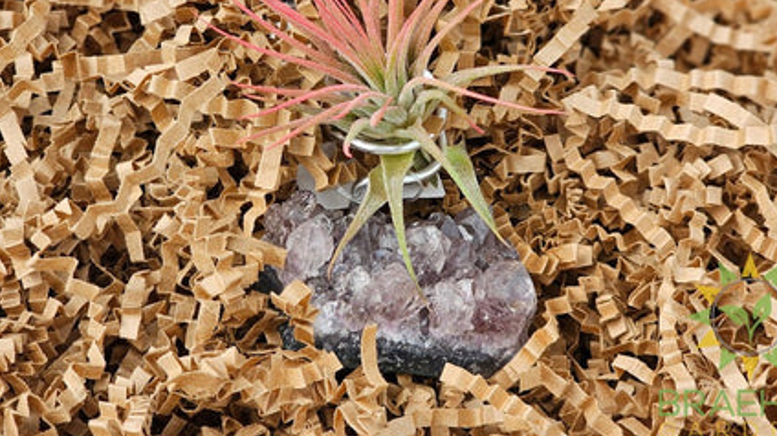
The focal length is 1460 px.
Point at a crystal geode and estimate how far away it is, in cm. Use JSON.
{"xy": [389, 295], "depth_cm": 31.0}
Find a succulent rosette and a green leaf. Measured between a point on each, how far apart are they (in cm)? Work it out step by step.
Succulent rosette: at (374, 59), depth: about 31.5 cm
Green leaf: at (394, 195), depth: about 30.9 cm
Gap in the image plane: about 2.9 cm
Depth gap = 31.5 - 30.9 = 0.6 cm
Distance = sqrt(gap in the image plane^2 + depth gap^2) = sqrt(2.9^2 + 0.6^2) = 3.0 cm
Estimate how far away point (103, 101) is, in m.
0.33
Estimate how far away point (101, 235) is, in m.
0.32
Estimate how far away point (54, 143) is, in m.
0.33
